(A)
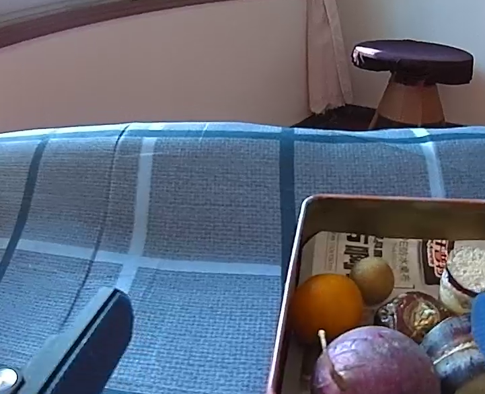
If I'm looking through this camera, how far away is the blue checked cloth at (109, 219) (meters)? around 0.294 m
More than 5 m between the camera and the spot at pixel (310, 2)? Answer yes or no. no
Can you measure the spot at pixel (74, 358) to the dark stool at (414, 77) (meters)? around 1.953 m
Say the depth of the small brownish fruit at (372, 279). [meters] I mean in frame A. around 0.218 m
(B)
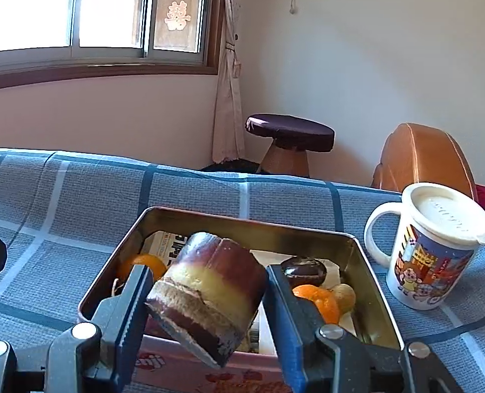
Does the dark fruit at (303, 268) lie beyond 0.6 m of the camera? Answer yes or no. no
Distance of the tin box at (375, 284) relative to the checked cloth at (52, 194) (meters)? around 0.335 m
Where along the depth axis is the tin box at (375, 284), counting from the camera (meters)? around 0.215 m
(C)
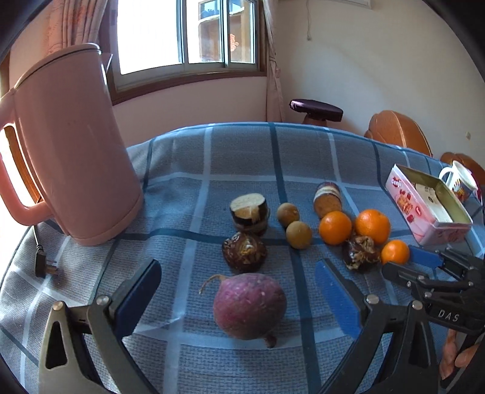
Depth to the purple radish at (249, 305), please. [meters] around 0.095 m
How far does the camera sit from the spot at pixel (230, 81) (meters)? around 1.373 m
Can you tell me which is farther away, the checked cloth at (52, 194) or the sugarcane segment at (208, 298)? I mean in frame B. the checked cloth
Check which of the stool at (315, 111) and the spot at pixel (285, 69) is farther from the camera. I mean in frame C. the spot at pixel (285, 69)
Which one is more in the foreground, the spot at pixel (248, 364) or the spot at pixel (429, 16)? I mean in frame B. the spot at pixel (248, 364)
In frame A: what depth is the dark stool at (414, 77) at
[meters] around 1.746 m
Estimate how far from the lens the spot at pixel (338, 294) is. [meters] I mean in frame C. around 0.076 m
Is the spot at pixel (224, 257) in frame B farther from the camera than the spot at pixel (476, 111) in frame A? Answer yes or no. no
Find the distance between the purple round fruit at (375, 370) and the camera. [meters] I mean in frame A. around 0.131 m
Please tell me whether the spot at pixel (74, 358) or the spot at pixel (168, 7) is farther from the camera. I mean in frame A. the spot at pixel (168, 7)
